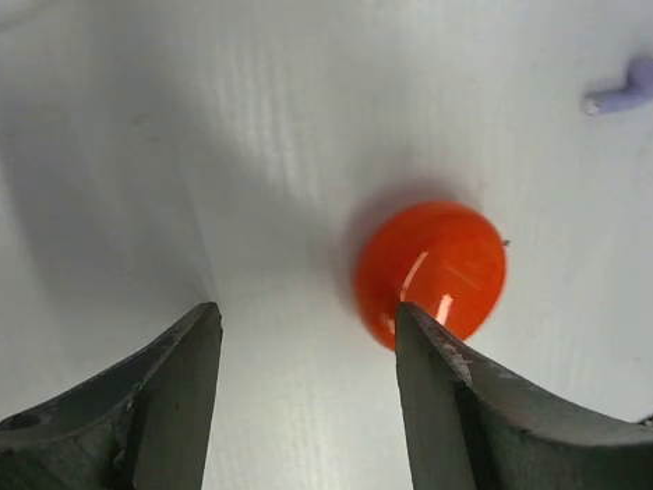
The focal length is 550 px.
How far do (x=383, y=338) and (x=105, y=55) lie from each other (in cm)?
10.5

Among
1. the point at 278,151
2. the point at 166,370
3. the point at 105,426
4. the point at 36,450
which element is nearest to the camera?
the point at 36,450

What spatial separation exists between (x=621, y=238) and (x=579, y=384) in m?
0.07

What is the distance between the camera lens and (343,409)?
0.612 ft

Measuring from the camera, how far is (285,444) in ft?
0.59

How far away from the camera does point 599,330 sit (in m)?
0.23

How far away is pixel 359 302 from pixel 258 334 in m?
0.03

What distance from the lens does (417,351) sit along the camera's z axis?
0.385ft

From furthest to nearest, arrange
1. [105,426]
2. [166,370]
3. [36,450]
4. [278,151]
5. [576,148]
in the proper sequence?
1. [576,148]
2. [278,151]
3. [166,370]
4. [105,426]
5. [36,450]

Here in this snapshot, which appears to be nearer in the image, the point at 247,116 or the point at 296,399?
the point at 247,116

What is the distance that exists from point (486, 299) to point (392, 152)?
53mm

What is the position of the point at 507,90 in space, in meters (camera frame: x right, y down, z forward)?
(0.054, -0.047, 0.164)

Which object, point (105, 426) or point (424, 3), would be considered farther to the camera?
point (424, 3)

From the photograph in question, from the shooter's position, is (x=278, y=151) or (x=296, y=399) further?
(x=296, y=399)

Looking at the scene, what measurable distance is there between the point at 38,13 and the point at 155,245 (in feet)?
0.19

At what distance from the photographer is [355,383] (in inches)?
7.23

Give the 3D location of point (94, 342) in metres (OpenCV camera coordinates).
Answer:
(-0.060, 0.025, 0.140)

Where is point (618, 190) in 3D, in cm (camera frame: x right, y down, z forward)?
(10.8, -2.0, 20.2)

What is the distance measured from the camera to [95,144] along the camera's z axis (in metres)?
0.12

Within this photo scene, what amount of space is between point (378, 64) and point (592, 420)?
4.04 inches

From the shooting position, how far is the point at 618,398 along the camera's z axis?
0.26 metres

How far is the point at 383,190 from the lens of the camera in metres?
0.16

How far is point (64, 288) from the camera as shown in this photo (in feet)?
0.43
